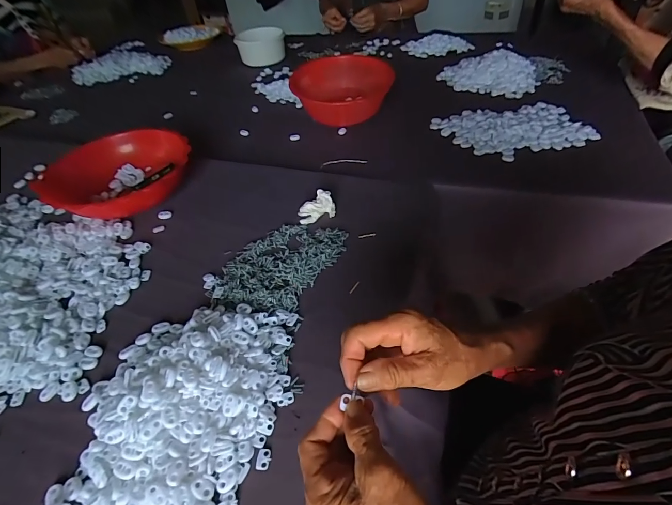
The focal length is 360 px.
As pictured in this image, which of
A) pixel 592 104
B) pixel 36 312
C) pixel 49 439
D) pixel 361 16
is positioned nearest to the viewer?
pixel 49 439

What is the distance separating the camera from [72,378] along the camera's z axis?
434mm

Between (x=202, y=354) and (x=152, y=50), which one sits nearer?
(x=202, y=354)

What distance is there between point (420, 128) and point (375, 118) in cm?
11.6

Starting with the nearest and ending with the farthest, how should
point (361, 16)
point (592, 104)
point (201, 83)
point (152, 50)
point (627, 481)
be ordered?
1. point (627, 481)
2. point (592, 104)
3. point (201, 83)
4. point (361, 16)
5. point (152, 50)

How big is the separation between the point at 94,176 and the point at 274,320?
49.4 cm

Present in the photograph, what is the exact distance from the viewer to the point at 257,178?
26.99 inches

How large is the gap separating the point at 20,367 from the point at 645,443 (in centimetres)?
59.3

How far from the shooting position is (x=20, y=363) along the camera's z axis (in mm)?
447

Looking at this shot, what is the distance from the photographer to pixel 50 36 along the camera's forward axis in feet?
4.641

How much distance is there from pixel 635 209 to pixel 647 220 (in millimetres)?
25

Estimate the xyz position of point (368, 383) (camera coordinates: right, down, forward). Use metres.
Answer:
(0.024, 0.097, 0.266)

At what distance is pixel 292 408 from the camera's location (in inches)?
15.32

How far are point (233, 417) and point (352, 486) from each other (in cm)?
19.4

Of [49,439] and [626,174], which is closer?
[49,439]

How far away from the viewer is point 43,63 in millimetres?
1295

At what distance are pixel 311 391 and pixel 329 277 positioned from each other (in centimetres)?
17.2

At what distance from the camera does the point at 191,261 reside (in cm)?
57.1

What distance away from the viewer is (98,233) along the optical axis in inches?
24.03

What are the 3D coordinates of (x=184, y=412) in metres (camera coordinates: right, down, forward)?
(-0.153, 0.161, 0.370)

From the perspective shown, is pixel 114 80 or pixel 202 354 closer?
pixel 202 354

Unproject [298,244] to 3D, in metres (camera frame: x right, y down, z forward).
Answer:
(-0.057, -0.013, 0.564)

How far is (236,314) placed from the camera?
1.495ft
